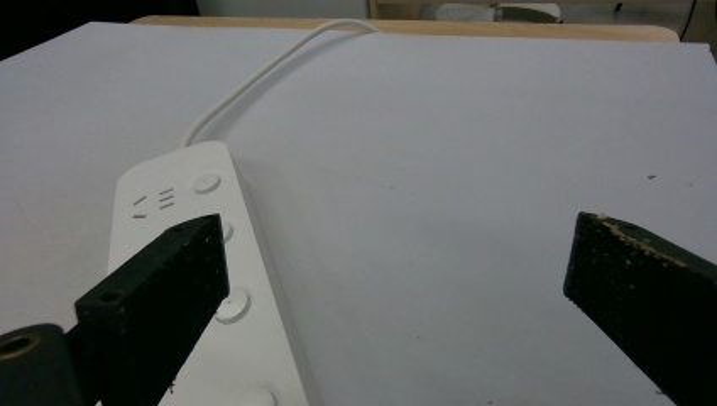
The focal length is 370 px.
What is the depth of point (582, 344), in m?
0.145
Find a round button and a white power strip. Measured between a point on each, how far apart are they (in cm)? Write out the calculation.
Round button: pixel (232, 308), depth ~ 13.8 cm
White power strip: pixel (240, 369), depth ~ 12.3 cm
Gap in the image plane ~ 1.8 cm
Depth gap = 13.8 - 12.3 = 1.5 cm
Distance = sqrt(gap in the image plane**2 + depth gap**2) = sqrt(1.8**2 + 1.5**2) = 2.3 cm
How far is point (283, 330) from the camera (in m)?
0.132
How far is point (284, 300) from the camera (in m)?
0.173
